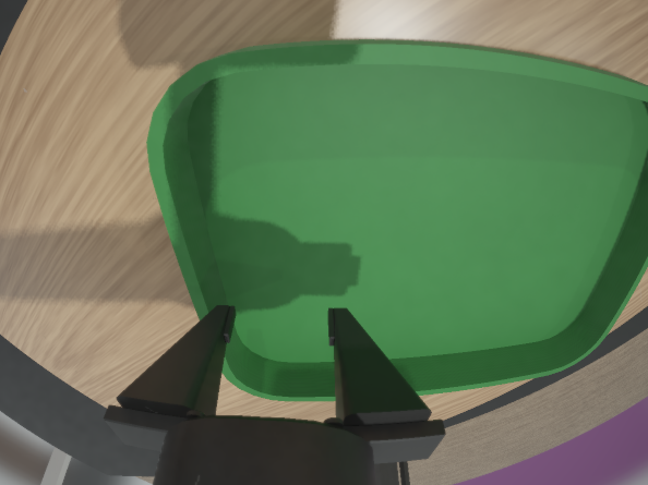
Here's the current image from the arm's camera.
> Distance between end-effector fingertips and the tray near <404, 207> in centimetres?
approx. 7cm
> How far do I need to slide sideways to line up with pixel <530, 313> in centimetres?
right by 15cm
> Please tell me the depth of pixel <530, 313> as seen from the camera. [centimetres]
approx. 18cm
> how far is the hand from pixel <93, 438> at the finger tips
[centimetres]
approx. 41cm
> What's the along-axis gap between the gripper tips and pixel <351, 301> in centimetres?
approx. 3cm
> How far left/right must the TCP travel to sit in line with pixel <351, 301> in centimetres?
right by 3cm
